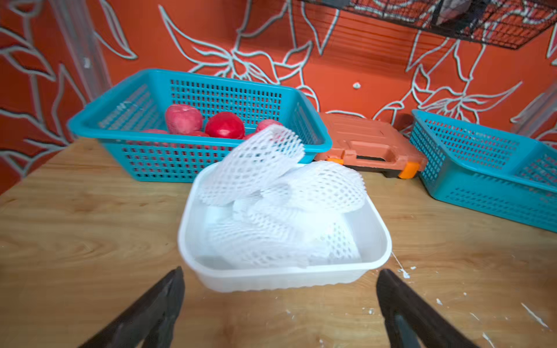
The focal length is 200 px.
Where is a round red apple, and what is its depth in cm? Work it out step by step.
Location: (225, 125)
Endpoints: (206, 123), (244, 126)
Size in the image = sqrt((244 - 206)^2 + (126 - 123)^2) = 38 px
Actual size: about 7.0 cm
Distance = focal length * actual size / size in the image = 200 * 7.0 / 38 = 36.8 cm
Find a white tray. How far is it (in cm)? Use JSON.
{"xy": [256, 276], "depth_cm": 18.5}
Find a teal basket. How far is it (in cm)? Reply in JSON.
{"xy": [490, 172], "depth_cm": 33.1}
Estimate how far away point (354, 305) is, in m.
0.233
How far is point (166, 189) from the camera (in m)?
0.316
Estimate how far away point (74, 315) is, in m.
0.185
